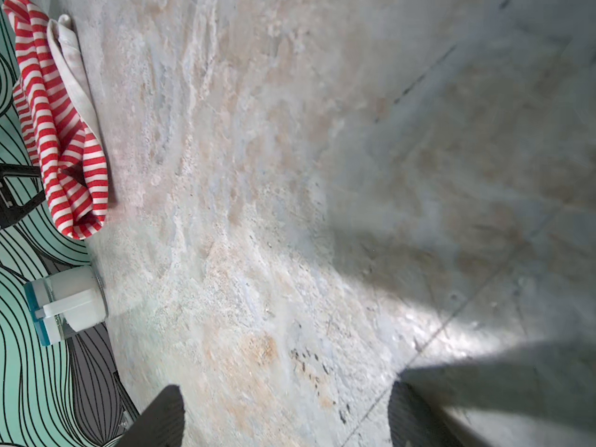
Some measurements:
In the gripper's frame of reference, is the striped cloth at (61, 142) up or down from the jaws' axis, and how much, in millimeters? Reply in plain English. For the arm to point straight at the striped cloth at (61, 142), its up/down shift in the gripper's own frame is 22 mm up.
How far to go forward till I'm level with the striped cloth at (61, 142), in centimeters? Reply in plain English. Ignoring sideways offset, the striped cloth at (61, 142) is ahead of the fingertips along the approach axis by 21.2 cm.
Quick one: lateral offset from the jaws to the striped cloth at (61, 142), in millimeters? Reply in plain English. For the fingers to line up with the striped cloth at (61, 142), the hand should shift 187 mm left.
